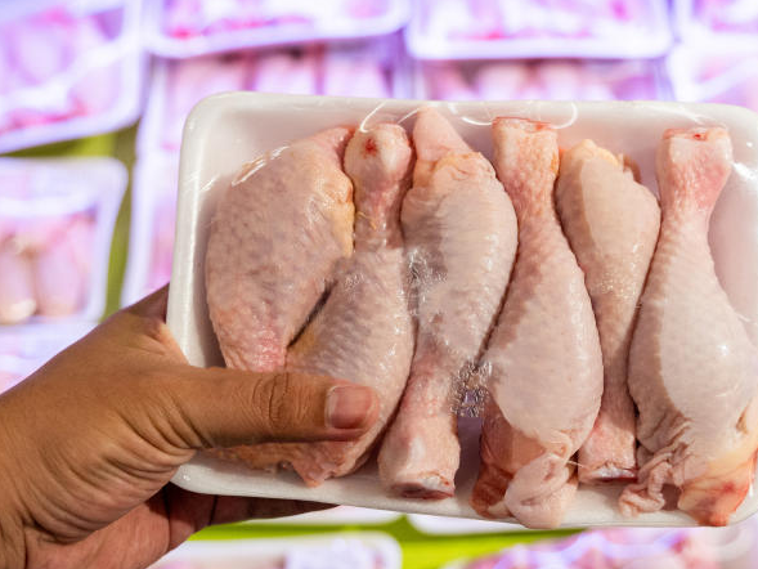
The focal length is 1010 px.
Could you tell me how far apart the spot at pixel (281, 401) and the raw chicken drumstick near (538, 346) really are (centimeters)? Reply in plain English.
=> The segment joining the spot at pixel (281, 401) and the raw chicken drumstick near (538, 346) has a length of 9 centimeters.
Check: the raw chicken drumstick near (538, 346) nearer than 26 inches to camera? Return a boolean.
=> true
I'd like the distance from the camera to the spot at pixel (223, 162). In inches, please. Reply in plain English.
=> The range from the camera to the spot at pixel (223, 162) is 16 inches.
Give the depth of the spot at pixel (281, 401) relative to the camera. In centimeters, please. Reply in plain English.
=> The estimated depth of the spot at pixel (281, 401) from the camera is 35 centimeters.
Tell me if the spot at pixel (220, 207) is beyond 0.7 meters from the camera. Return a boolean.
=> false
